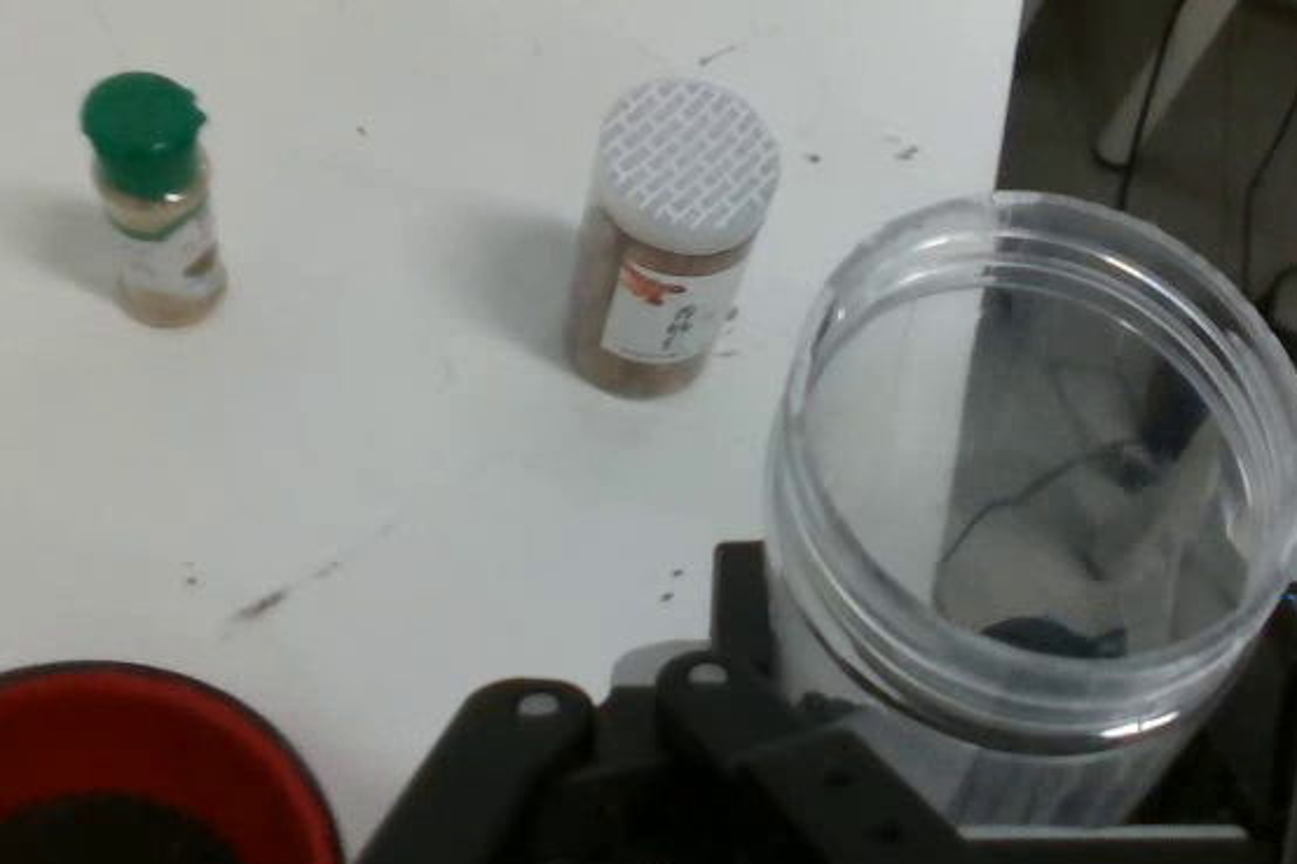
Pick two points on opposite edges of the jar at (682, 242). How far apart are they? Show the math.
Physical size ≈ 5.8 cm
Endpoints: (584, 222), (745, 256)
Size in the image = √((745 − 584)² + (256 − 222)²) = 165 px
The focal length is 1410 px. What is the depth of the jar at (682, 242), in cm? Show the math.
Depth = focal length × physical size / size in the image = 1410 × 5.8 / 165 = 49.6 cm
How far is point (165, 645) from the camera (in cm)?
48.4
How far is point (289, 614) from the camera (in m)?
0.499
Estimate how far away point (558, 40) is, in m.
0.645
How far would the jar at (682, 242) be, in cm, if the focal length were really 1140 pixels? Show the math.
Depth = focal length × physical size / size in the image = 1140 × 5.8 / 165 = 40.1 cm
